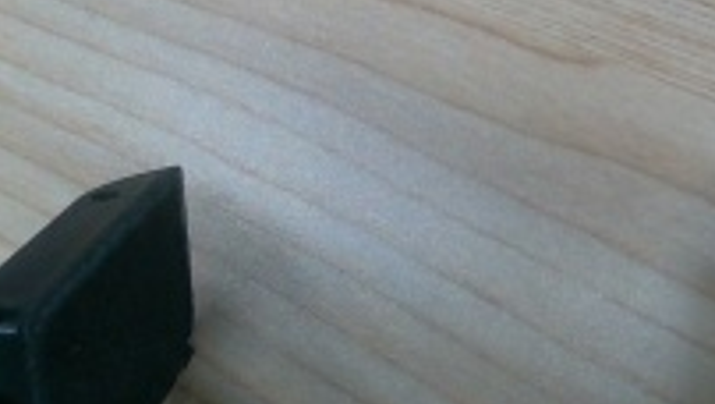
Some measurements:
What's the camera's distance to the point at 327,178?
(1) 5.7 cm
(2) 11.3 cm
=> 2
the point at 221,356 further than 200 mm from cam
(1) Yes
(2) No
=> 2
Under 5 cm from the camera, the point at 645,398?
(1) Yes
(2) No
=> 2
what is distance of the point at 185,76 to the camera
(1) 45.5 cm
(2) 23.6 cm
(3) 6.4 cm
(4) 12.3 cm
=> 4
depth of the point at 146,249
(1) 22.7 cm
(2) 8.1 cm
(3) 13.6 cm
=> 2
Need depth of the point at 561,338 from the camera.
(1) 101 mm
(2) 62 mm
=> 1
